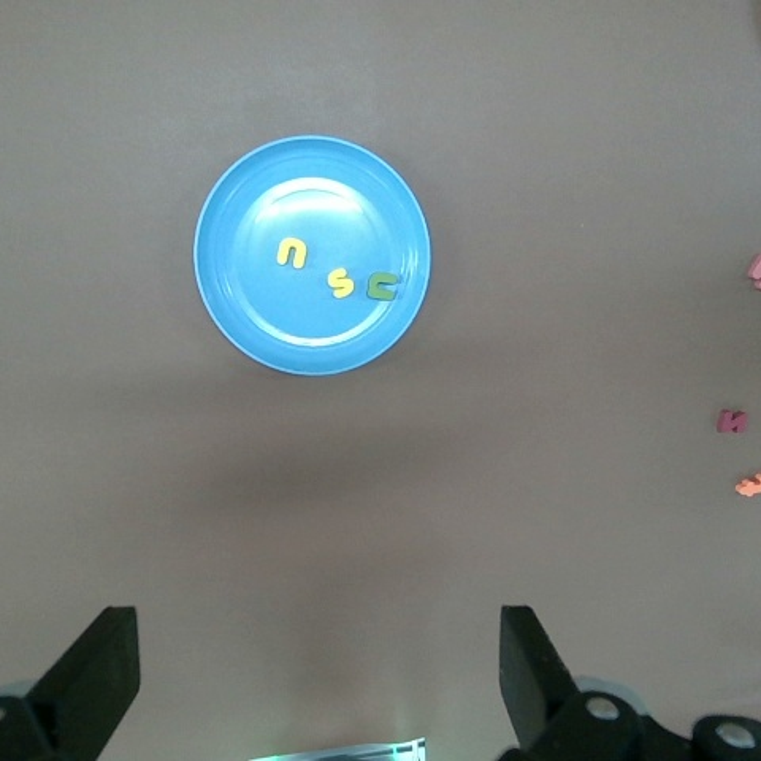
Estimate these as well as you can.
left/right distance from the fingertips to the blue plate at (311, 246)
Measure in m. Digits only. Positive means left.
0.032
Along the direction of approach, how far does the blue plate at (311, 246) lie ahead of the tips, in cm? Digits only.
38.2
